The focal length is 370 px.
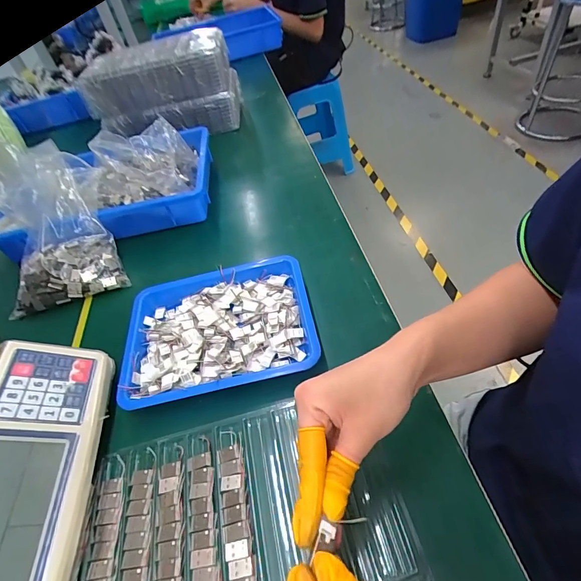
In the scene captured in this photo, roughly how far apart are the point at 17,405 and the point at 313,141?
71.25 inches

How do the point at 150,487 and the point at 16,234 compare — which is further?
the point at 16,234

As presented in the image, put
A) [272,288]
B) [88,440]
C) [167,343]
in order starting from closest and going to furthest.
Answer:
1. [88,440]
2. [167,343]
3. [272,288]

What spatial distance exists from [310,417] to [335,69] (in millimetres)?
1874

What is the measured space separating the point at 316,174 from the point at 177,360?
0.394m

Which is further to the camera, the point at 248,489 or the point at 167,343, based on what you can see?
the point at 167,343

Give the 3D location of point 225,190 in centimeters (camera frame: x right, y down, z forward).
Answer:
(-11.7, -18.0, 65.5)

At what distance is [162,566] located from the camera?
0.288 metres

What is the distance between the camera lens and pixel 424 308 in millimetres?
1726

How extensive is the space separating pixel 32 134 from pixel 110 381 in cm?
104.5

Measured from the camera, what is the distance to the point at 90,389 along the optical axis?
379mm

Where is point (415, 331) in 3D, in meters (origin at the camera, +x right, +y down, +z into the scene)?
(0.094, 0.031, 0.276)

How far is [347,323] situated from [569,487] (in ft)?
0.793

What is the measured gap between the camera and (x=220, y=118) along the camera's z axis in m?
0.813

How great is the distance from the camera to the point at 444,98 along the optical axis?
2381mm

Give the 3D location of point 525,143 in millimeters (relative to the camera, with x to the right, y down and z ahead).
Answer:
(1170, -729, 1822)

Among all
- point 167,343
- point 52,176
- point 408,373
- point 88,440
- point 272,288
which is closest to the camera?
point 408,373

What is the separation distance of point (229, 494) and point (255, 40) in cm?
127.4

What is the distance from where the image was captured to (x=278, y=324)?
1.383ft

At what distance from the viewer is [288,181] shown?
63.0 centimetres

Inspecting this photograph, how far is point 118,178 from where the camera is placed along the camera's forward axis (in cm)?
63.2

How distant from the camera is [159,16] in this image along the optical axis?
193.5 cm

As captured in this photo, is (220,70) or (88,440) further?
(220,70)
